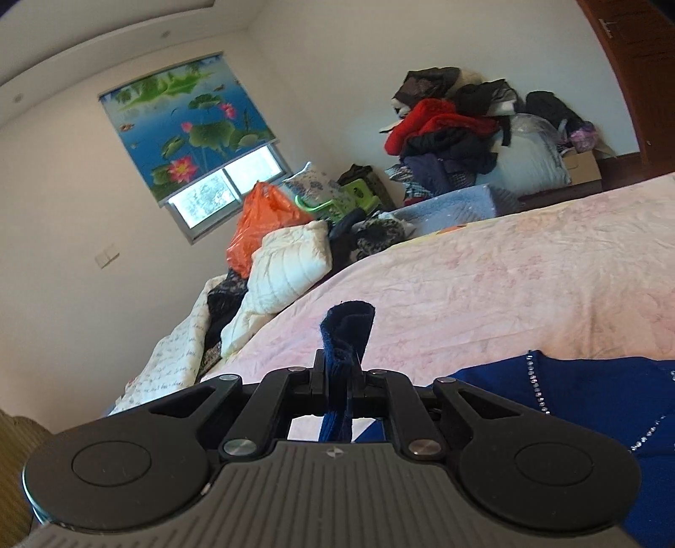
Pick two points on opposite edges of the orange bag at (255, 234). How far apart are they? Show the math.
Actual span ≈ 35.9 cm
Opposite edges: (229, 265), (287, 198)
Span in the image = √((287 − 229)² + (265 − 198)²) = 89 px
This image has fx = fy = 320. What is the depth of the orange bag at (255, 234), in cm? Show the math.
Depth = focal length × actual span / span in the image = 320 × 35.9 / 89 = 129.1 cm
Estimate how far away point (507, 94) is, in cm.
152.0
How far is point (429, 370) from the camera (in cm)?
40.5
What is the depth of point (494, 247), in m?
0.56
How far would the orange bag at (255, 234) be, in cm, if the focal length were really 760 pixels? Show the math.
Depth = focal length × actual span / span in the image = 760 × 35.9 / 89 = 306.6 cm
